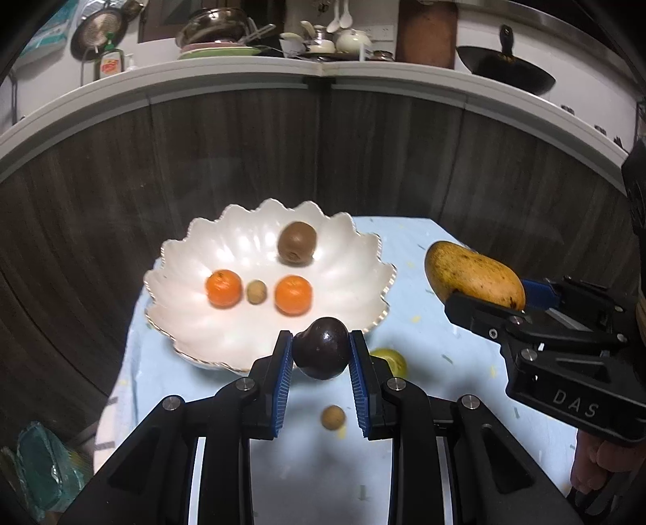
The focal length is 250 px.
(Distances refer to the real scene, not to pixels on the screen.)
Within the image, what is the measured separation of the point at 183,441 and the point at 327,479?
16.4cm

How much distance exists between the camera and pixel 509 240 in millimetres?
416

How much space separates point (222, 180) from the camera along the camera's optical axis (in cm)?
48.4

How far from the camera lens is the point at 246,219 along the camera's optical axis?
1.192 ft

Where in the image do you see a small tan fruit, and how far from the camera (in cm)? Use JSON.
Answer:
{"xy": [256, 292], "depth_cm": 28.6}

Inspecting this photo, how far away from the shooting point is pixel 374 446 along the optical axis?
0.180m

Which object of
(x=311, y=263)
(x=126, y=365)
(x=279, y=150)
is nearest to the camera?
(x=126, y=365)

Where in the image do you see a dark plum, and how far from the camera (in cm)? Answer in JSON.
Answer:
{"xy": [321, 351], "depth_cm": 10.5}

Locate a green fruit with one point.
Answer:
(394, 360)

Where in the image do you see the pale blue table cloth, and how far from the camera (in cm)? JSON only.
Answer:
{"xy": [436, 364], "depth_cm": 24.5}

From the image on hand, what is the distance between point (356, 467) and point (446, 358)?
15.9 cm

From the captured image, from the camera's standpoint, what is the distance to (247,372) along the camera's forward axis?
0.164 meters

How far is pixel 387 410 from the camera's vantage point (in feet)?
0.223

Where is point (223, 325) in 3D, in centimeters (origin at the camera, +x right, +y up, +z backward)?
(-11.1, -5.8, -26.8)

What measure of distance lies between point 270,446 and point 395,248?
0.353 meters

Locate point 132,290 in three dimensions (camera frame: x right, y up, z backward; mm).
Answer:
(-398, -32, -419)

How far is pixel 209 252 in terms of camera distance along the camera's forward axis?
33.0cm

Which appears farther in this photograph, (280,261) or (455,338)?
(280,261)

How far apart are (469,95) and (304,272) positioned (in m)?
0.467

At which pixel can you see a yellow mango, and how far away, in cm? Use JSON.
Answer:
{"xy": [472, 273], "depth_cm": 12.4}

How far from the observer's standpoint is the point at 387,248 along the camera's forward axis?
1.343 ft

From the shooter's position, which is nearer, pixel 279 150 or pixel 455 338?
pixel 455 338
